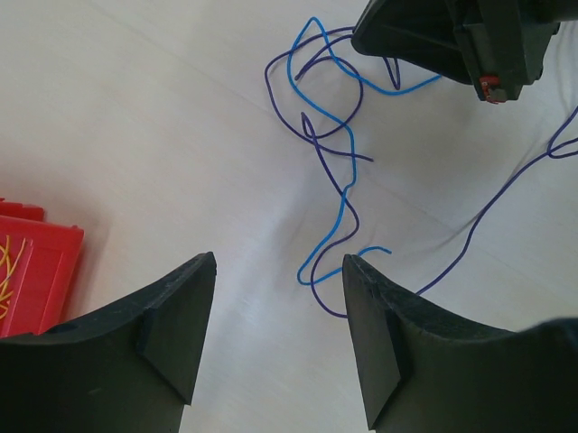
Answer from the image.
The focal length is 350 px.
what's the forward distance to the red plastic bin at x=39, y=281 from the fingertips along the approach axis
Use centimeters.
3.2
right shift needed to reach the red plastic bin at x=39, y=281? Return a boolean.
False
